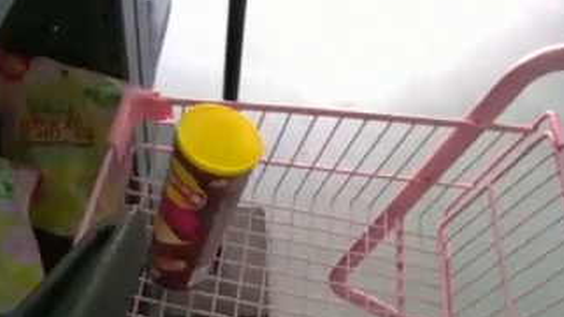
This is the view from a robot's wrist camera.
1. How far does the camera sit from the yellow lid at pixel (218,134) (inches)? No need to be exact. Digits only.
18
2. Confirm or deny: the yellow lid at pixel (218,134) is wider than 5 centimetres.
Yes
